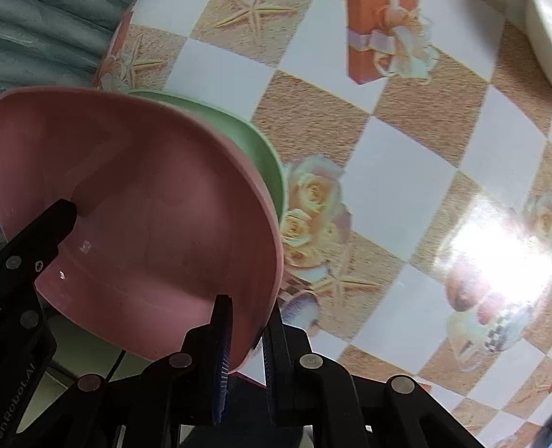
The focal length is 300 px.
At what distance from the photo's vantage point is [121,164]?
104mm

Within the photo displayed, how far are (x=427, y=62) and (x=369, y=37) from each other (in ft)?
0.158

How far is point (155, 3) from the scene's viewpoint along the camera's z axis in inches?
7.64

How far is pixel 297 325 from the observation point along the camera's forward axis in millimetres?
230

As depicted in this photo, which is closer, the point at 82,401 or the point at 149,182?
the point at 82,401

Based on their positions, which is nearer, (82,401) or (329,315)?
(82,401)

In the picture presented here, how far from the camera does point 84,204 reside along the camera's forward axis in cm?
11.7

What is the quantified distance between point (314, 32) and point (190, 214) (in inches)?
6.79

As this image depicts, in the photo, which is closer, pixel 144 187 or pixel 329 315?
pixel 144 187

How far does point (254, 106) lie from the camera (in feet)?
0.674

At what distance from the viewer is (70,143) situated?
0.324ft

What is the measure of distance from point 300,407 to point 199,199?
0.260 feet

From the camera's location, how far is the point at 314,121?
0.662 feet

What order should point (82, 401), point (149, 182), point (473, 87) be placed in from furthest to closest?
point (473, 87), point (149, 182), point (82, 401)

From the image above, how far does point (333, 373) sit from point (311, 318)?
16.4 cm

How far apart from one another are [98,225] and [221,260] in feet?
0.207

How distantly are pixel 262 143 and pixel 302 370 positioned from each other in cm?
16.9

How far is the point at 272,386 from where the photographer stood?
0.228 feet

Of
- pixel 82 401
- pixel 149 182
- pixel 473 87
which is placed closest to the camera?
pixel 82 401

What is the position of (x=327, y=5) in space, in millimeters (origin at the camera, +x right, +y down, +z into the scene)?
(45, -169, 182)

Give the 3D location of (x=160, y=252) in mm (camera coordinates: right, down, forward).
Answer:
(-51, 13, 124)

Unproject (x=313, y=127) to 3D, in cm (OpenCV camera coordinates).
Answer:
(2.7, -6.8, 20.3)

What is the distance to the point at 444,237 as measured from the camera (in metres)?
0.203
